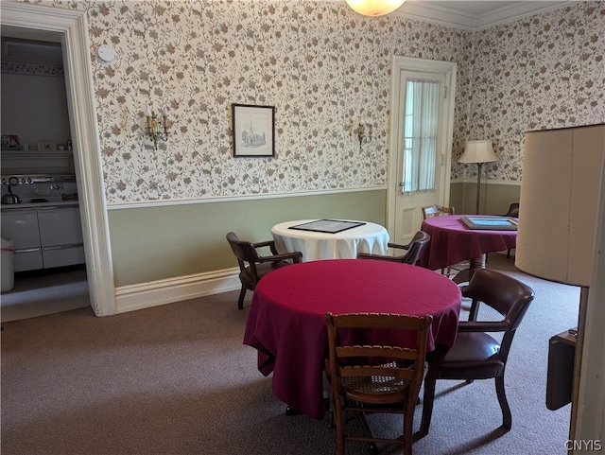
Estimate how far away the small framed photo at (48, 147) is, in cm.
544.1
